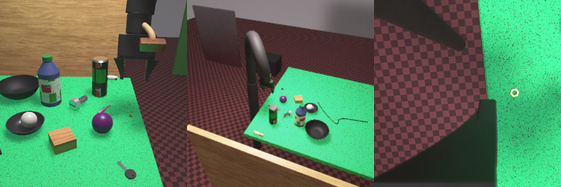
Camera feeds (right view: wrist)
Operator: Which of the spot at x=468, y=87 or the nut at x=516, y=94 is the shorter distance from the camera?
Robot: nut at x=516, y=94
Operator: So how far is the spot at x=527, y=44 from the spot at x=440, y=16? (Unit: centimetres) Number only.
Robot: 101.0
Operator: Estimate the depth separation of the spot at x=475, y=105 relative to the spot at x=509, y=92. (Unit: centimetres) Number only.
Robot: 93.5
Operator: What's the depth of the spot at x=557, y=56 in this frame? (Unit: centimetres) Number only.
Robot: 19.5
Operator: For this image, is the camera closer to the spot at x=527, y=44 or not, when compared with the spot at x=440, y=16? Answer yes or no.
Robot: yes
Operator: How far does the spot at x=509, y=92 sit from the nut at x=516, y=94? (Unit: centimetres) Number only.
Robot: 1.0
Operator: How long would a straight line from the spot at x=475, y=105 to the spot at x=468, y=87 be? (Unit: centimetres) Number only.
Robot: 12.6
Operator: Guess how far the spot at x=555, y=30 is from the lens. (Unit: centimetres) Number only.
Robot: 19.1
